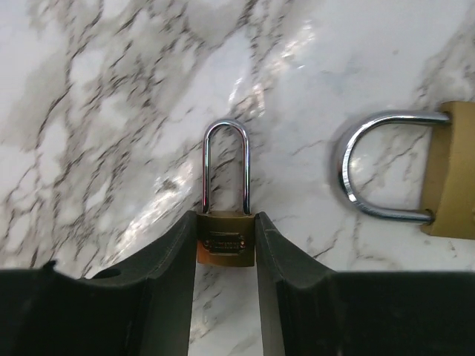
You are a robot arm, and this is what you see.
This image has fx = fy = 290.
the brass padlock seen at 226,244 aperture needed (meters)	0.025
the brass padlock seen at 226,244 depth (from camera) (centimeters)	14.1
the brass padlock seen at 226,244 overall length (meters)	0.073
